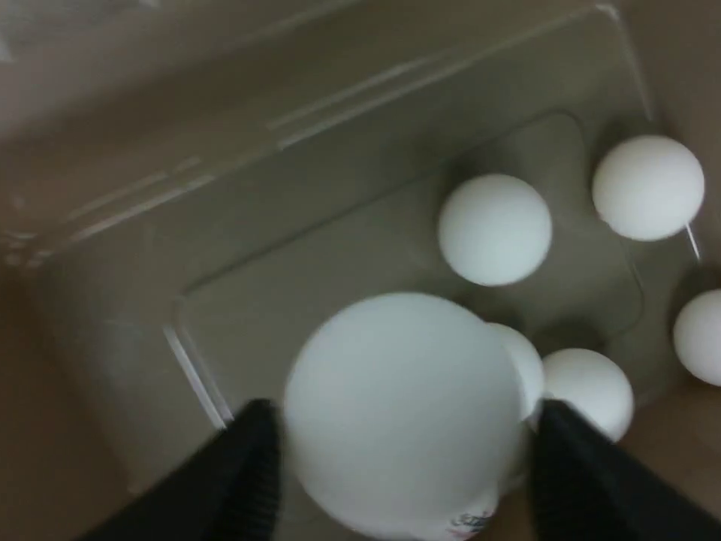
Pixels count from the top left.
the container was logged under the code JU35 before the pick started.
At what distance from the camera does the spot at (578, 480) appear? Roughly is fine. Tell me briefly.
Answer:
Approximately 93 millimeters.
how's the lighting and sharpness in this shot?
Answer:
it's pretty dim and the picture looks soft and a bit blurry.
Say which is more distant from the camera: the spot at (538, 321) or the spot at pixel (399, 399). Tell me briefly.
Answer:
It would be the spot at (538, 321).
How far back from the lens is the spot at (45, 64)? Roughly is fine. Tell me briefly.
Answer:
Looks like 140 millimeters.
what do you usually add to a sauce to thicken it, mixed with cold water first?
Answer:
cornstarch
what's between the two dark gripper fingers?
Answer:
a white ball
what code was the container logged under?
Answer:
it was logged under JU35.
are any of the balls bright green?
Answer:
no, the balls all look white.
